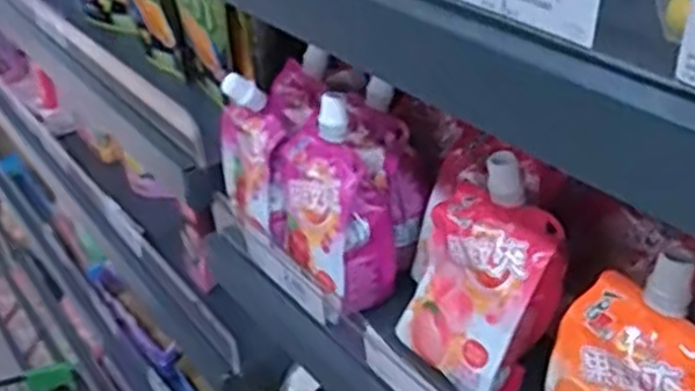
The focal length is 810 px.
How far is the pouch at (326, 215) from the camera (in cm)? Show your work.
Edges: (294, 133), (373, 305)
Physical span ≈ 12.8 cm
Span in the image = √((373 - 294)² + (305 - 133)²) = 189 px
Depth = focal length × physical span / span in the image = 810 × 12.8 / 189 = 54.9 cm
